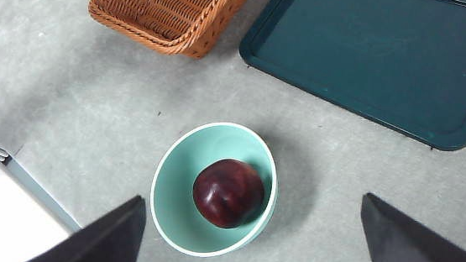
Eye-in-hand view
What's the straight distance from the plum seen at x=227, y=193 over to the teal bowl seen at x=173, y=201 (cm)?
About 6.9 centimeters
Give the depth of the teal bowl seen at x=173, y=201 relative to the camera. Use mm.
About 355 millimeters
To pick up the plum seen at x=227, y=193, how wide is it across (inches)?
About 2.4 inches
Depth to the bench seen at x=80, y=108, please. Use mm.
About 505 millimeters
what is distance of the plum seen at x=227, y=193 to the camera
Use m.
About 0.315 meters
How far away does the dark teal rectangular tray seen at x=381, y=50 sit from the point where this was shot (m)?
About 0.396 meters
